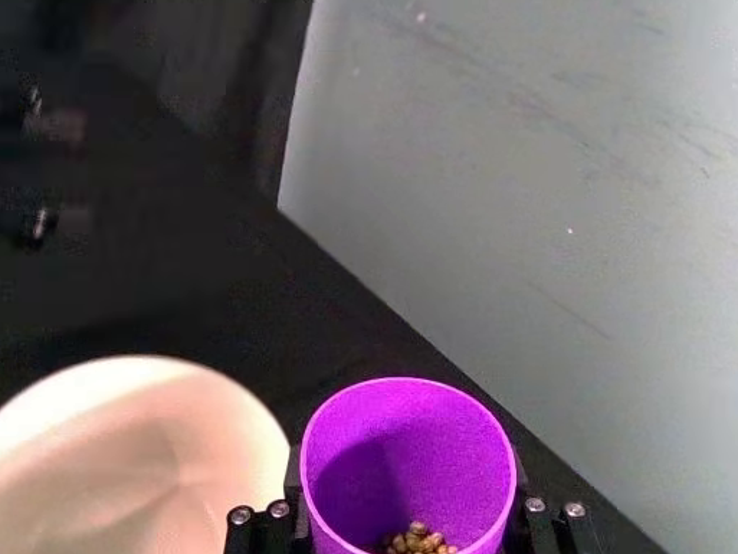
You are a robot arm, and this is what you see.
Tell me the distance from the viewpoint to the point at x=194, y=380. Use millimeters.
About 292mm.
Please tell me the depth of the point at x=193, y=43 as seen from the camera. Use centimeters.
About 83.1cm from the camera.
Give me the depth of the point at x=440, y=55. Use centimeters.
Around 75.7cm.
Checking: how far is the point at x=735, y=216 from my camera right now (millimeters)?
Its depth is about 577mm.
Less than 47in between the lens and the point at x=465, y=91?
yes
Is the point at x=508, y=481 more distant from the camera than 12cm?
yes
